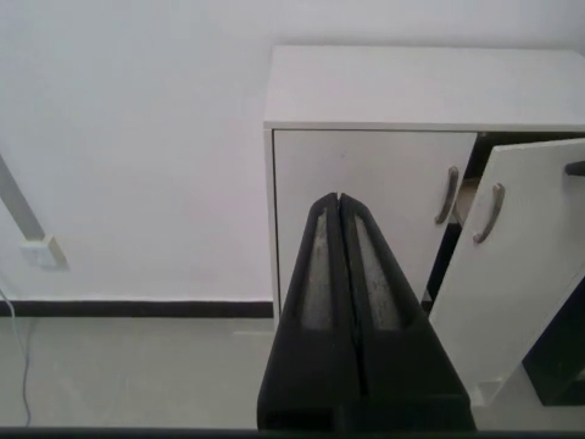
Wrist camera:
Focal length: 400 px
Tell me the distance between point (209,326) and point (251,273).
a) 0.225 m b) 0.121 m c) 0.417 m d) 0.773 m
a) 0.225 m
Is point (367,124) at a shallower depth than point (16,310)?
a) Yes b) No
a) Yes
camera to point (121,407) distance pls
a) 0.986 m b) 0.658 m c) 0.438 m d) 0.292 m
a) 0.986 m
Judge whether point (535,311) lies more than 0.37 m away from the camera.
a) No b) Yes
b) Yes
Is point (209,326) less than 0.5 m out from the lens?
a) No b) Yes
a) No
Guess how far point (350,21) is from the lens.
a) 0.646 m b) 0.305 m
a) 0.646 m
Can you estimate how far point (16,310) is from point (350,21)?
a) 0.515 m b) 1.142 m c) 0.767 m
b) 1.142 m
